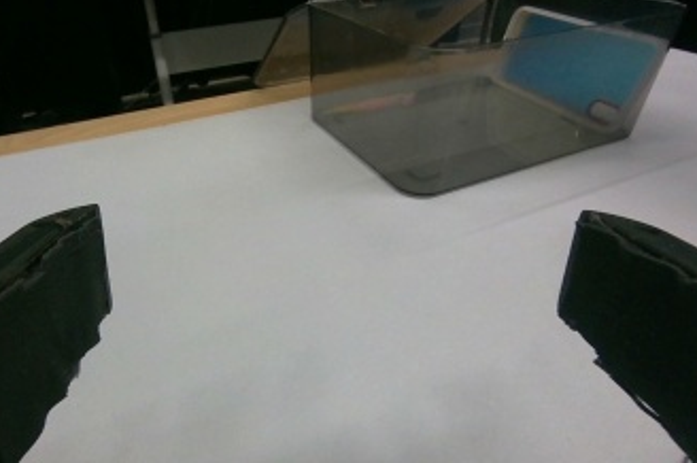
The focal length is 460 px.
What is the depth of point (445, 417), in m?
0.18
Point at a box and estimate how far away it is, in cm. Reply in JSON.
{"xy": [487, 81], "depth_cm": 27.4}
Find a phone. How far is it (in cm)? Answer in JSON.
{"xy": [587, 64], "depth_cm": 30.3}
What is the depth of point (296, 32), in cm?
41.9
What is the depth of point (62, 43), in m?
1.51
